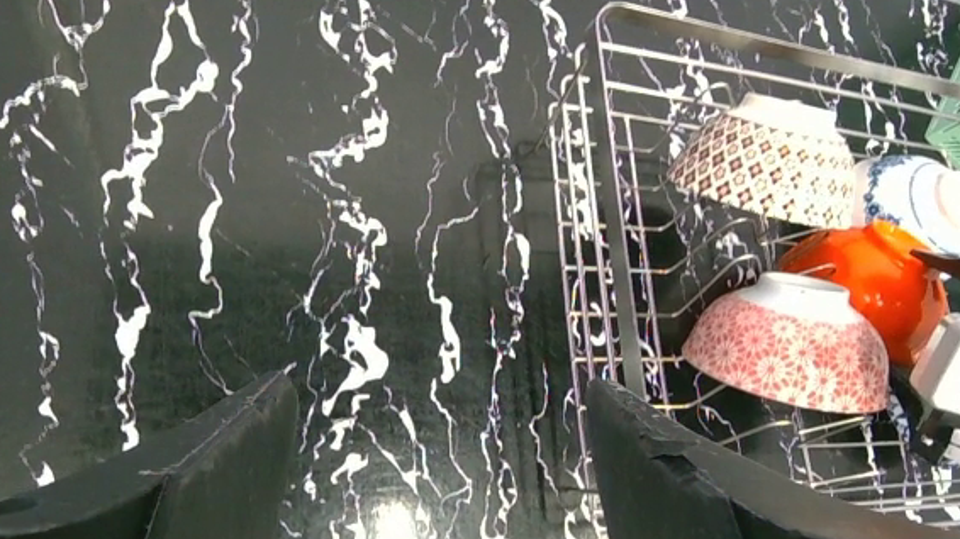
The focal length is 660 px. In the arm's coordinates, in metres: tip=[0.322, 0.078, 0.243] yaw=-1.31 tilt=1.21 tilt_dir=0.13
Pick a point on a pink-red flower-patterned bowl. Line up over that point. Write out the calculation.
Pink-red flower-patterned bowl: at (786, 341)
Going straight down, the gripper lands at: (304, 469)
Gap right in the picture ≈ 0.236 m
Gap up in the picture ≈ 0.067 m
Picture right, in the arm's axes = (cos(yaw), sin(yaw)) = (cos(-1.31), sin(-1.31)) = (0.258, -0.966)
Picture up, in the arm's axes = (-sin(yaw), cos(yaw)) = (0.966, 0.258)
Move = gap right · picture right + gap up · picture up = 0.236 · (0.258, -0.966) + 0.067 · (0.966, 0.258) = (0.126, -0.211) m
Target = tip + move = (0.322, 0.078) + (0.126, -0.211) = (0.448, -0.133) m
Length of the move = √(0.126² + (-0.211)²) = 0.246 m
Lined up to begin with (within 0.02 m)? 0.246 ≥ 0.02, so no
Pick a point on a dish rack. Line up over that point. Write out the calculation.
Dish rack: at (647, 253)
Going straight down, the gripper lands at: (304, 469)
Gap right in the picture ≈ 0.231 m
Gap up in the picture ≈ 0.160 m
Picture right, in the arm's axes = (cos(yaw), sin(yaw)) = (cos(-1.31), sin(-1.31)) = (0.258, -0.966)
Picture up, in the arm's axes = (-sin(yaw), cos(yaw)) = (0.966, 0.258)
Move = gap right · picture right + gap up · picture up = 0.231 · (0.258, -0.966) + 0.160 · (0.966, 0.258) = (0.214, -0.182) m
Target = tip + move = (0.322, 0.078) + (0.214, -0.182) = (0.536, -0.104) m
Length of the move = √(0.214² + (-0.182)²) = 0.281 m
Lined up to begin with (within 0.02 m)? 0.281 ≥ 0.02, so no
